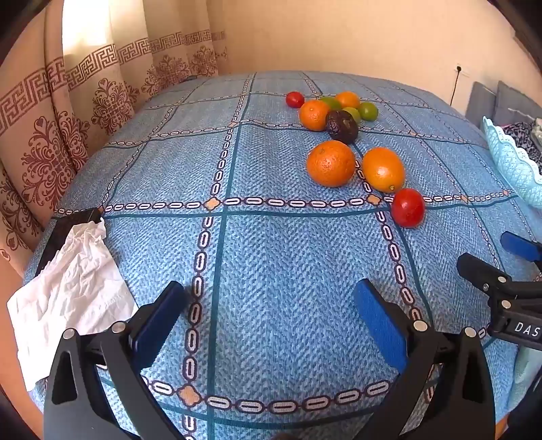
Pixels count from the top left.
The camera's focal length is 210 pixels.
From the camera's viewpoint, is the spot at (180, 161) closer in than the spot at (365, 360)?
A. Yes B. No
B.
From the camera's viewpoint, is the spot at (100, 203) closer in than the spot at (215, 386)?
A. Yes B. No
B.
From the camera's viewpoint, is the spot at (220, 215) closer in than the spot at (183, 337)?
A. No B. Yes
A.
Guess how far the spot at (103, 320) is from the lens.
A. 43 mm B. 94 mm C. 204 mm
B.
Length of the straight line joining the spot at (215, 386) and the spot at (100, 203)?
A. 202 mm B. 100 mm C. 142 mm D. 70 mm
A.
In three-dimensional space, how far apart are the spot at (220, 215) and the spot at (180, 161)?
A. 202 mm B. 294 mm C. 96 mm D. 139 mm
C.
